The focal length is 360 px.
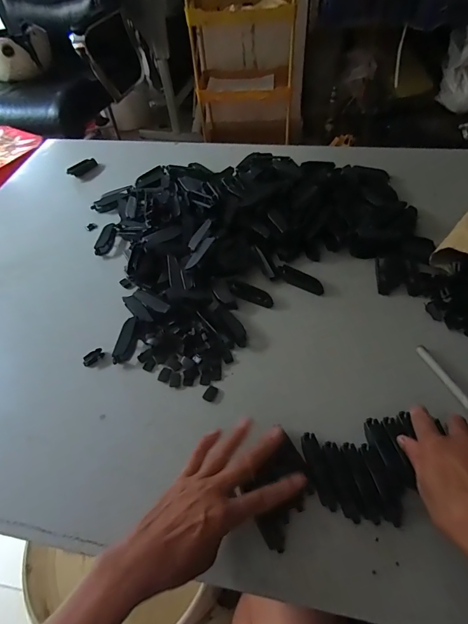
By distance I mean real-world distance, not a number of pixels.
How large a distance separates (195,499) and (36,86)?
1.667 meters

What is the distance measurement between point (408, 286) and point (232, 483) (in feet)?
1.256

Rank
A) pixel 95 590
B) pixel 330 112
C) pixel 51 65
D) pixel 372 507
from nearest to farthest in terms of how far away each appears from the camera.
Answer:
pixel 95 590 < pixel 372 507 < pixel 51 65 < pixel 330 112

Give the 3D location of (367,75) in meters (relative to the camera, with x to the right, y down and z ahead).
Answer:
(0.602, -1.065, 1.607)

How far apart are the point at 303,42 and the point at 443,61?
0.602m

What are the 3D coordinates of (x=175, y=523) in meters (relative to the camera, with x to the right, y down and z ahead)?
(-0.049, 0.177, 0.299)

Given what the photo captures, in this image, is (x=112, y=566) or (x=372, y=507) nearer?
(x=112, y=566)

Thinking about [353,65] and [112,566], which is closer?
[112,566]

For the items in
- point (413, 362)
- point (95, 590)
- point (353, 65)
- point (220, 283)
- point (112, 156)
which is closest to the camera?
point (95, 590)

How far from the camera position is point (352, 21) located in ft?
4.787

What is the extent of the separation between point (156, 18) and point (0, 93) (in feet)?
2.484

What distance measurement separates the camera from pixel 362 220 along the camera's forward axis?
1.923 ft

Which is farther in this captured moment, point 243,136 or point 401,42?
point 243,136

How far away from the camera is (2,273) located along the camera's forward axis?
0.635 m

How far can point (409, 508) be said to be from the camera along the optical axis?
35.2 cm

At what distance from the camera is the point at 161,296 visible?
0.521m

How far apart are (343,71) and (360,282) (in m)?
1.548

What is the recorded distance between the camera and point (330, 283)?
541 mm

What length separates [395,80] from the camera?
1.594 metres

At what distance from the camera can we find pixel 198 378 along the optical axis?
1.522 feet

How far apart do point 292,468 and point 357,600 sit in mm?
121

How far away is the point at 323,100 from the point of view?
1735 mm

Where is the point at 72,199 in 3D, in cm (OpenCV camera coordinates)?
(-34.4, -24.0, 76.0)
